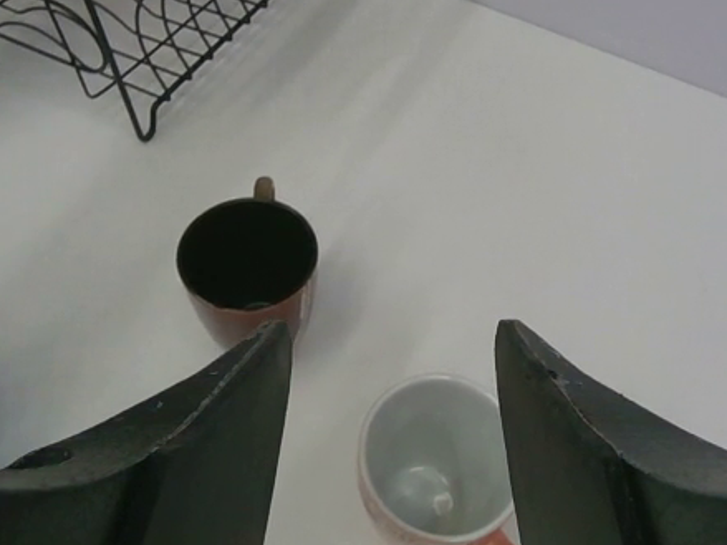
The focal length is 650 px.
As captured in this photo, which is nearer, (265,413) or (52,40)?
(265,413)

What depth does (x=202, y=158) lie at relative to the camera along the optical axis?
1.515ft

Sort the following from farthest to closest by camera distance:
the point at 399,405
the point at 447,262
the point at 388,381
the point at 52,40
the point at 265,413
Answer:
the point at 52,40 → the point at 447,262 → the point at 388,381 → the point at 399,405 → the point at 265,413

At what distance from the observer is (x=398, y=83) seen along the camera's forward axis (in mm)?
517

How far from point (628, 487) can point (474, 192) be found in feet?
1.314

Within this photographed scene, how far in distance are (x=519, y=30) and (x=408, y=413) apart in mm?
408

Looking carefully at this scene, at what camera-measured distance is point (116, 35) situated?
529 mm

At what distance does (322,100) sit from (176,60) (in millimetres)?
122

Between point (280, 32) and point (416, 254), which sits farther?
point (280, 32)

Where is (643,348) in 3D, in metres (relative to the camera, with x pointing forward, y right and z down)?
(0.388, 0.172, 0.047)

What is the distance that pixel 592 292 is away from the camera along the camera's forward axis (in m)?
0.411

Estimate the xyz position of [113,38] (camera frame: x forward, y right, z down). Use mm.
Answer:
(526, -200, -188)

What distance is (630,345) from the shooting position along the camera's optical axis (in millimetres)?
390

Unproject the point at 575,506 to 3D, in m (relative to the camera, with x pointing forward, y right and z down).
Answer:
(0.084, 0.028, 0.031)

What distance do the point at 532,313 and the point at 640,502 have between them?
0.348m

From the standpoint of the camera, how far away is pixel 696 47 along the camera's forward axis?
50.6cm

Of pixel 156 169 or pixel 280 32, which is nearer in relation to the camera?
pixel 156 169

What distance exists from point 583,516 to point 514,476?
0.152ft

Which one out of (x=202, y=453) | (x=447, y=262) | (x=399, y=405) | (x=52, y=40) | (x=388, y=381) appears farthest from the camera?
(x=52, y=40)

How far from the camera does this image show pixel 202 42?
53.0cm

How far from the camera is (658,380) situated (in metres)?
0.377

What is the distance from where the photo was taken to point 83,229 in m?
0.423

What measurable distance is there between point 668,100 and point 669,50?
42mm
